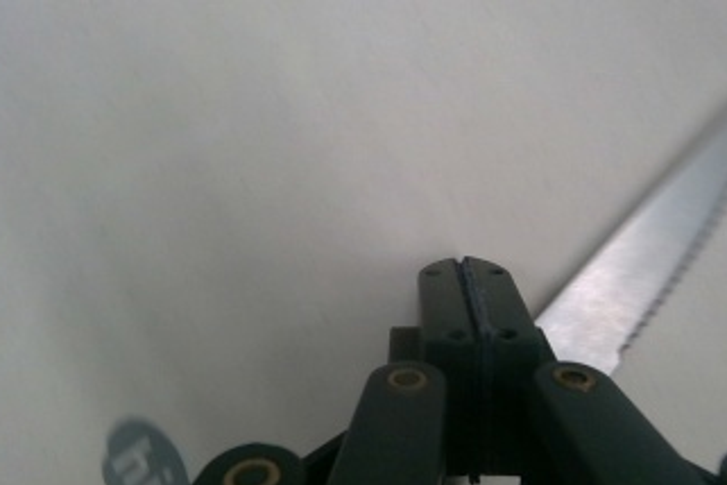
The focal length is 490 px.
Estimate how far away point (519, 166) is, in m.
0.11
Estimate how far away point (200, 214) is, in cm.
11.5
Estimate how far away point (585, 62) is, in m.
0.11
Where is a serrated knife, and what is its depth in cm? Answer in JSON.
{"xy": [666, 254], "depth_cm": 11.1}
